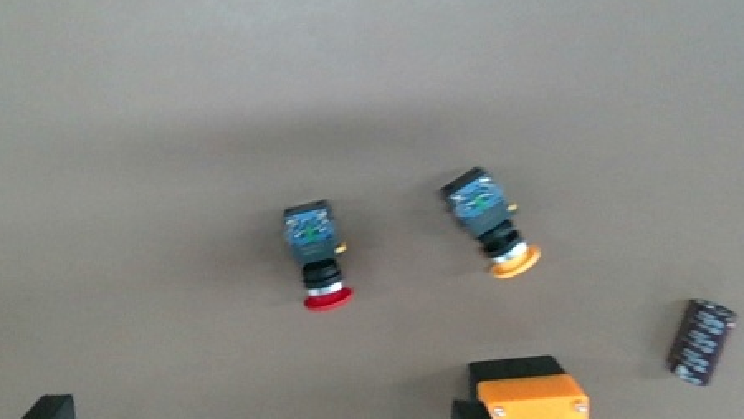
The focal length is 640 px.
**Should I tell a person facing the camera to turn to their left from the dark cylinder at (706, 341) to find the yellow-capped button at (493, 227)?
(A) no
(B) yes**
A

**Cutting the print down the middle and keeping only the left piece, would you still have most of the yellow-capped button at (493, 227)?
(A) yes
(B) no**
B

**Passing an item from the spot of the red button at (314, 262) to the spot of the dark cylinder at (706, 341), which image direction does it move: right or left?
(A) right
(B) left**
A

**Treating the image as a 2D array with row 0 at the bottom, is the red button at (314, 262) in a lower-numbered row than the dark cylinder at (706, 341)?
(A) yes
(B) no**
B

